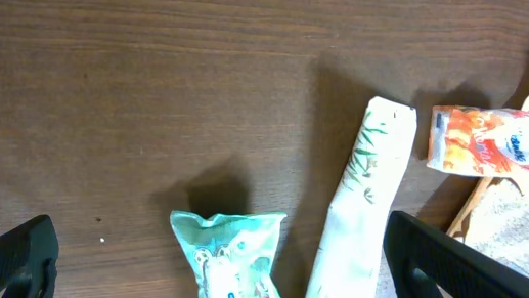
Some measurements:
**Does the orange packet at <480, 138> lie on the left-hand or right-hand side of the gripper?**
Right.

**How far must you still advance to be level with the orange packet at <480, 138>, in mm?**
153 mm.

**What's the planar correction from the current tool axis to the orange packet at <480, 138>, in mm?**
Right by 202 mm and down by 59 mm.

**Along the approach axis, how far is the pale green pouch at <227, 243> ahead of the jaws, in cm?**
9.5 cm.

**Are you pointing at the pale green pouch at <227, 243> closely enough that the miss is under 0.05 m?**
No.

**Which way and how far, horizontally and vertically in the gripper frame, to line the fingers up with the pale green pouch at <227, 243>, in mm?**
Right by 4 mm and down by 108 mm.

